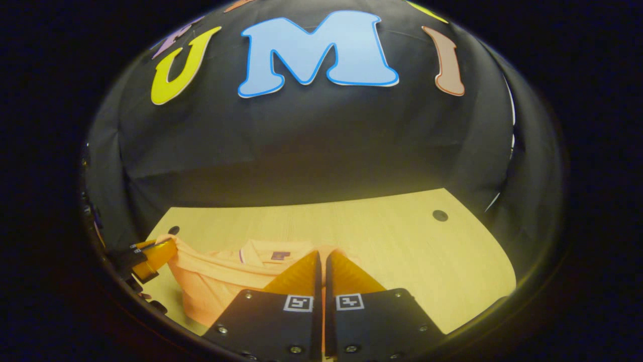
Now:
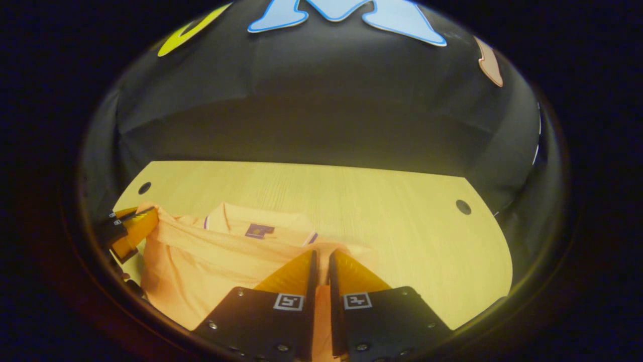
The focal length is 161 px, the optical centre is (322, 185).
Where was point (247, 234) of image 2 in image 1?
[272, 258]
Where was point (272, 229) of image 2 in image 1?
[289, 253]
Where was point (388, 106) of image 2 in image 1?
[359, 152]
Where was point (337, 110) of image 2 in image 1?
[321, 163]
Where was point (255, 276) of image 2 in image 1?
hidden
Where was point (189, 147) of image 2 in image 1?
[209, 196]
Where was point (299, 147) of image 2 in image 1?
[299, 192]
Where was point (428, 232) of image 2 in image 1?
[406, 241]
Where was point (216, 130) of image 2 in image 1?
[232, 184]
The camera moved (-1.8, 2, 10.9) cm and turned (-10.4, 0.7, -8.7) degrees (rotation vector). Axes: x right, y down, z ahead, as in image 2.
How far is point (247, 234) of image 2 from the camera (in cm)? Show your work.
In image 1: (272, 258)
Lens distortion: too large to triangulate
Depth ≈ 19.7 cm
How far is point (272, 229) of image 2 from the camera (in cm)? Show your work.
In image 1: (289, 253)
Lens distortion: too large to triangulate
Depth ≈ 21.4 cm
